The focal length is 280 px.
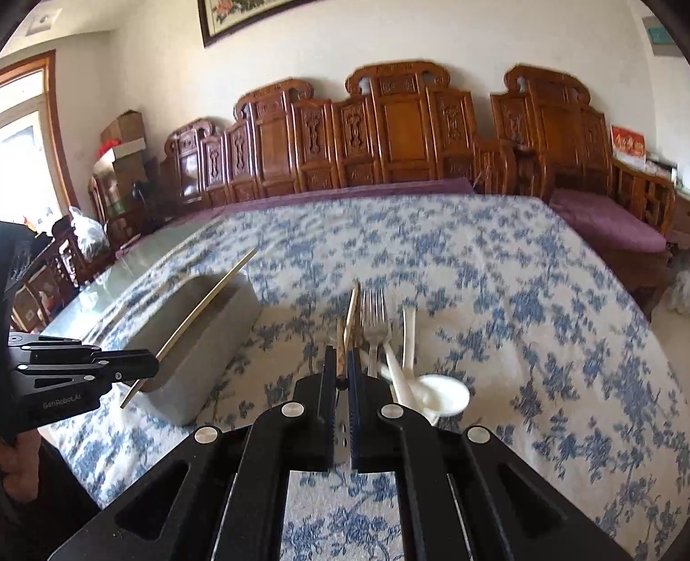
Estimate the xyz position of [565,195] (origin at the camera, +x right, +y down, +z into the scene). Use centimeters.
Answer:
(96.0, -37.9, 87.8)

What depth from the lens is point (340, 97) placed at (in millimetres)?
1238

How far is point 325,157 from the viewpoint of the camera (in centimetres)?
133.7

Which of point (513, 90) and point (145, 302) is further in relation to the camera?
point (513, 90)

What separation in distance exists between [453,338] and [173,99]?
2.244 meters

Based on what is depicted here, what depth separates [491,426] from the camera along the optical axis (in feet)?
0.582

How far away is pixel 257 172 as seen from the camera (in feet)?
4.831

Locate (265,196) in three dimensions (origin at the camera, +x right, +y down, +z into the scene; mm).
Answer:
(-459, -486, 1510)

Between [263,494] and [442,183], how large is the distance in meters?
1.292

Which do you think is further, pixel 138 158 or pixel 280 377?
pixel 138 158

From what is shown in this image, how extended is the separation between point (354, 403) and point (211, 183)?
1.865 metres

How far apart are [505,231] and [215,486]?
545 millimetres

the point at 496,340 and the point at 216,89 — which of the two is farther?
the point at 216,89

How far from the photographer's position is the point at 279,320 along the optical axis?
0.342 m

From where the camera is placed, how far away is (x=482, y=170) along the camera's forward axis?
99.2 centimetres

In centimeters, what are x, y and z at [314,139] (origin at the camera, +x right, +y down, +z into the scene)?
(-15.6, -74.1, 131.9)

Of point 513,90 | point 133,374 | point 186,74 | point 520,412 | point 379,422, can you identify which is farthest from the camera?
point 186,74

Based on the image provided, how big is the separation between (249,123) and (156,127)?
0.967 meters

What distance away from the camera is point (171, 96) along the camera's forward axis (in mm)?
1391

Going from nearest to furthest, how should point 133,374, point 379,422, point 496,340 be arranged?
point 379,422 → point 133,374 → point 496,340

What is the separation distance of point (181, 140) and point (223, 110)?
16.27 inches

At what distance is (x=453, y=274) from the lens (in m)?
0.367

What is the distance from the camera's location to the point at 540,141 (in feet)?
3.182
